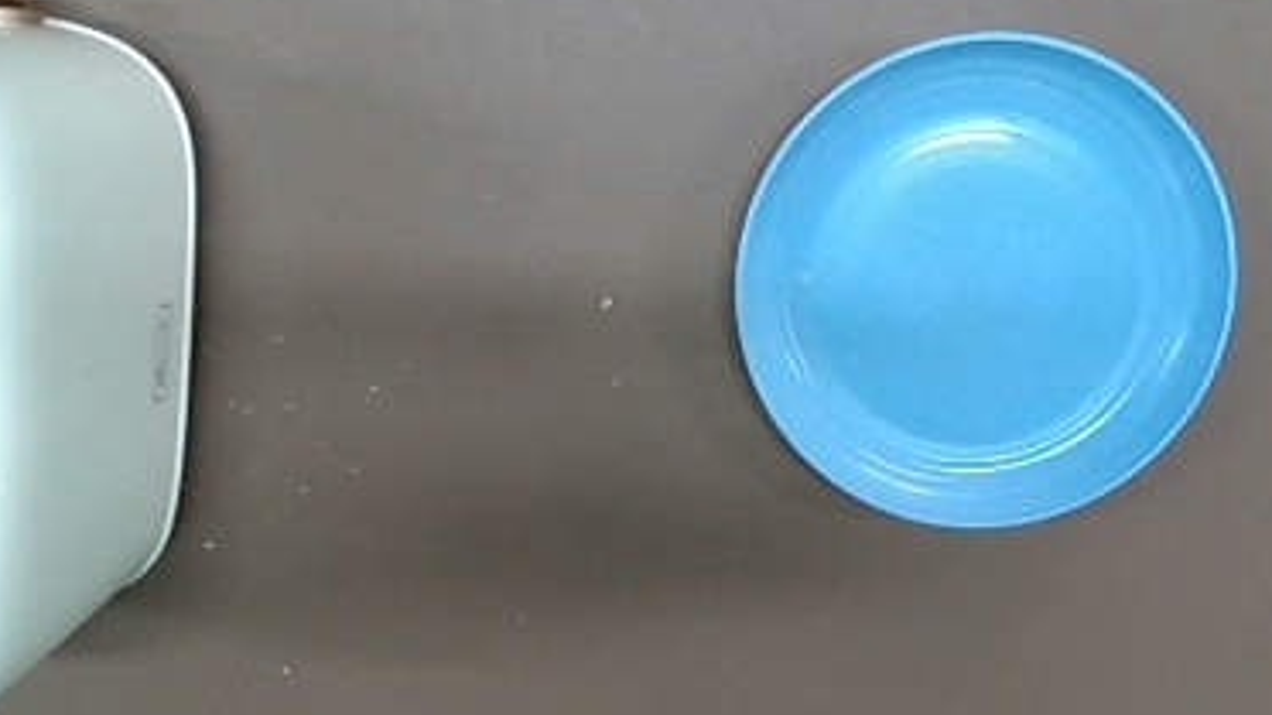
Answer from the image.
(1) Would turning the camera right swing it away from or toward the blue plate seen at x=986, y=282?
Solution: toward
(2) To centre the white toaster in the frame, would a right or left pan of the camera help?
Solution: left
